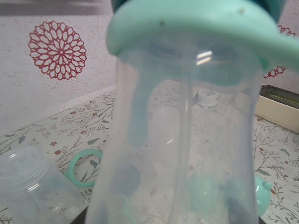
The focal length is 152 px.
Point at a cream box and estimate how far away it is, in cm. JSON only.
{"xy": [290, 110], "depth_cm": 43.4}
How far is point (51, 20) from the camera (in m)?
0.47
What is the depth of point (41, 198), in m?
0.19
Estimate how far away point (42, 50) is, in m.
0.47
